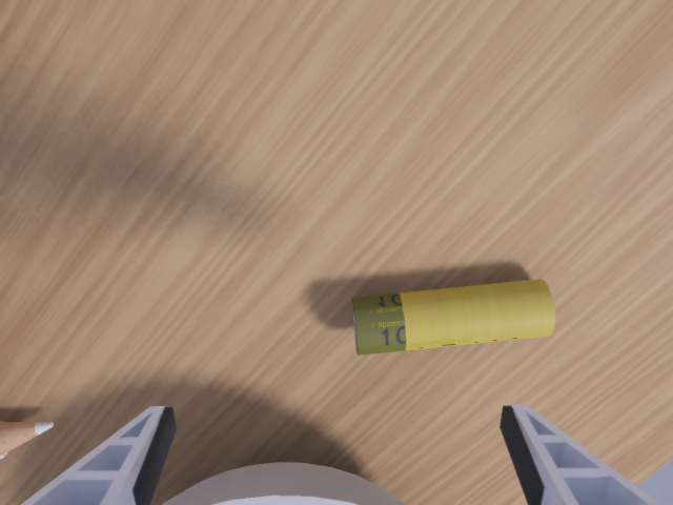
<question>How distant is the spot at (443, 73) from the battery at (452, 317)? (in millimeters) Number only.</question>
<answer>82</answer>
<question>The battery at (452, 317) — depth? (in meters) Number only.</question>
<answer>0.200</answer>
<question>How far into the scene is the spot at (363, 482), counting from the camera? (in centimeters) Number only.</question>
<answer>21.7</answer>
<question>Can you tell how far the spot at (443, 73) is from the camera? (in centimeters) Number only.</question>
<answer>18.4</answer>
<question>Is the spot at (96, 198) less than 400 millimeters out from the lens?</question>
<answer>Yes.</answer>
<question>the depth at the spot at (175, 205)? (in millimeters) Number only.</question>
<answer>199</answer>
